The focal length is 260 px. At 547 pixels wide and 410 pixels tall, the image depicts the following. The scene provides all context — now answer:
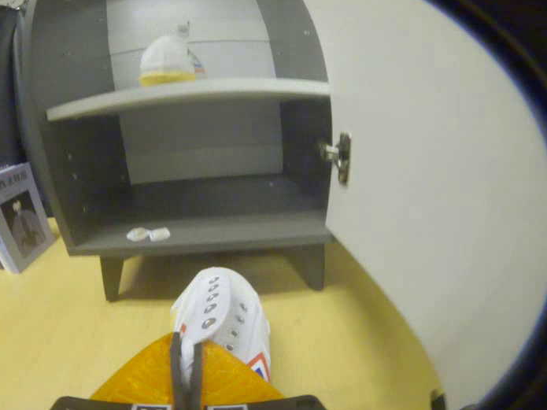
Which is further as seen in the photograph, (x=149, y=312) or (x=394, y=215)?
(x=149, y=312)

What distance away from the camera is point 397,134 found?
0.640 ft

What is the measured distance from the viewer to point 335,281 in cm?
42.3

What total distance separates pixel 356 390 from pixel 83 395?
0.326m

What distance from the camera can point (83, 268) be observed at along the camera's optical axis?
1.290ft

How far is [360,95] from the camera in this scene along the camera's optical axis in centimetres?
22.6

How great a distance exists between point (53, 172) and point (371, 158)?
34.7 centimetres

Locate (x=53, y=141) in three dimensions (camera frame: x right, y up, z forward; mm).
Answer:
(-250, 102, 217)

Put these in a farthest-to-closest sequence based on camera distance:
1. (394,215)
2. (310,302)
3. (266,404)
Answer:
(310,302)
(394,215)
(266,404)

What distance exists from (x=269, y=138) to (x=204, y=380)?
21.80 inches

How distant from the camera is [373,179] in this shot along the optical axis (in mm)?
239

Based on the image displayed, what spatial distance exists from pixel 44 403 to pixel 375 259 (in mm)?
422

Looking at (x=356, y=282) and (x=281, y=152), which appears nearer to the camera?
(x=356, y=282)

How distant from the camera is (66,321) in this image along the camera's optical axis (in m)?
0.257

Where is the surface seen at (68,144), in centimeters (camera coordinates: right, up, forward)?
(-25.7, 10.5, 25.2)

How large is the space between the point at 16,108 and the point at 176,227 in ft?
3.098

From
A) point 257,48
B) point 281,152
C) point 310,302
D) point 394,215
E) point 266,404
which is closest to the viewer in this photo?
point 266,404

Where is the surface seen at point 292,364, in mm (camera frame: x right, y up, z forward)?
(40, -213, 256)

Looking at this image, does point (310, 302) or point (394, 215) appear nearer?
point (394, 215)

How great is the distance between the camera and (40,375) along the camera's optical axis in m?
0.149

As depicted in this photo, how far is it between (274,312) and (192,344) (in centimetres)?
25.1

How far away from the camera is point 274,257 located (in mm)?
478

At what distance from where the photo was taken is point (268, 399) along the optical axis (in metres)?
0.073
